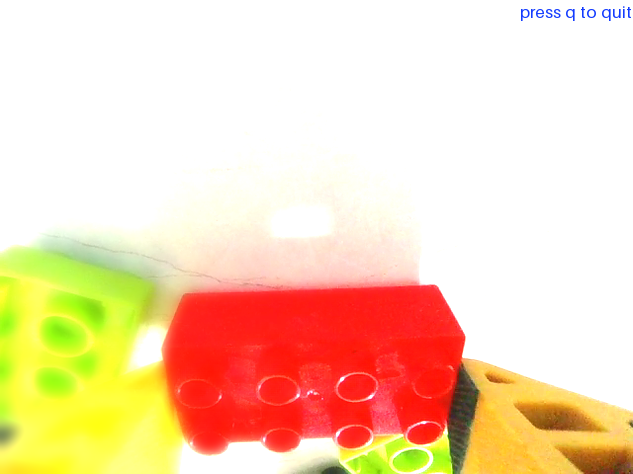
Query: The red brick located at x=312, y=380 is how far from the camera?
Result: 8.6 cm, roughly.
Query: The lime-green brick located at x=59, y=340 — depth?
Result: Depth: 9.1 cm.
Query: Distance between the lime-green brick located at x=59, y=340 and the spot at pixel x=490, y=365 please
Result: Around 10.0 cm.
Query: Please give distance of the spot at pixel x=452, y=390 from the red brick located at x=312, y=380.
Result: Close to 3.2 cm.
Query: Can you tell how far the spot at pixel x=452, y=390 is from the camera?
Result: Close to 8.8 cm.
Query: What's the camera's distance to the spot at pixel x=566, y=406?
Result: The depth is 7.1 cm.
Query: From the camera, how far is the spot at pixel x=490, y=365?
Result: Around 8.6 cm.
